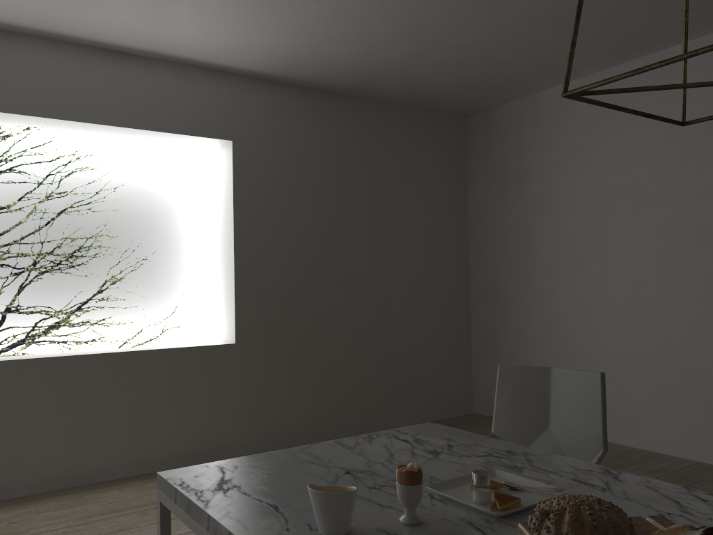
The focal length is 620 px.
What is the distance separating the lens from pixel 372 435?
1813mm

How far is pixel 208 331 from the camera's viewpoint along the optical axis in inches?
163

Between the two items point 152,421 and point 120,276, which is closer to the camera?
point 152,421

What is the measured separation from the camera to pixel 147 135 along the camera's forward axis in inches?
144

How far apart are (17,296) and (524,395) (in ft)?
9.48

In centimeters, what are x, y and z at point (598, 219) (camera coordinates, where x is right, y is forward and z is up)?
(156, 399, 31)

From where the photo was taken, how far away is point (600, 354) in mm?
3973

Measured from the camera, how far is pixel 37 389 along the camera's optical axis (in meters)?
3.19

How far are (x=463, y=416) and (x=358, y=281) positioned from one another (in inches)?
55.1

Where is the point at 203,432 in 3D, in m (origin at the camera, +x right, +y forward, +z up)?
(-0.91, 3.67, -0.98)

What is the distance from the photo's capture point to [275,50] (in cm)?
351

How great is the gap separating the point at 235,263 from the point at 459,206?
197 centimetres

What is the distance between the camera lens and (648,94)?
371cm

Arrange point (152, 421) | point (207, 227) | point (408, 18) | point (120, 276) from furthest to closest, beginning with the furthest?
1. point (207, 227)
2. point (120, 276)
3. point (152, 421)
4. point (408, 18)

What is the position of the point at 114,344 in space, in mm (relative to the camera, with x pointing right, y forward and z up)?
(-1488, 3797, -473)

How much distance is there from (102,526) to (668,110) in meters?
3.69

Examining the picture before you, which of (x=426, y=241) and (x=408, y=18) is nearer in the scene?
(x=408, y=18)

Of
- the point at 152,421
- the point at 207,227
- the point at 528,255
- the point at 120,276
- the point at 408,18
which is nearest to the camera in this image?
the point at 408,18

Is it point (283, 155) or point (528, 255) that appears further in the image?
point (528, 255)

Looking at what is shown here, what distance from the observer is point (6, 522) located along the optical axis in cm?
276

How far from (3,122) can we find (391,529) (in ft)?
10.6

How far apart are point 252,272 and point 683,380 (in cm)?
262

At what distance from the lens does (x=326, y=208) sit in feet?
13.8
